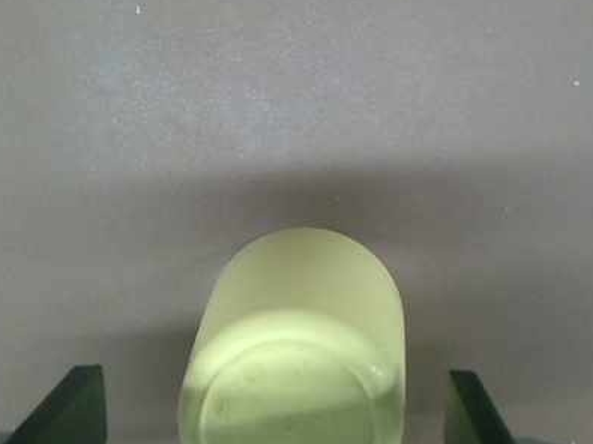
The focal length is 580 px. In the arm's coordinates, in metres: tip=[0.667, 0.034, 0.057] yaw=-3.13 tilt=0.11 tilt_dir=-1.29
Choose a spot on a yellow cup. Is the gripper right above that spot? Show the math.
Yellow cup: pixel (293, 381)
Going straight down, the gripper lands at: (280, 384)
Error right in the picture ≈ 0.005 m
Error up in the picture ≈ 0.010 m
Picture right, in the arm's axes = (cos(yaw), sin(yaw)) = (cos(-3.13), sin(-3.13)) = (-1.000, -0.012)
Picture up, in the arm's axes = (-sin(yaw), cos(yaw)) = (0.012, -1.000)
Move = error right · picture right + error up · picture up = 0.005 · (-1.000, -0.012) + 0.010 · (0.012, -1.000) = (-0.005, -0.010) m
Target = tip + move = (0.667, 0.034) + (-0.005, -0.010) = (0.662, 0.024) m
Length of the move = √((-0.005)² + (-0.010)²) = 0.011 m
Lined up (within 0.02 m)? 0.011 < 0.02, so yes
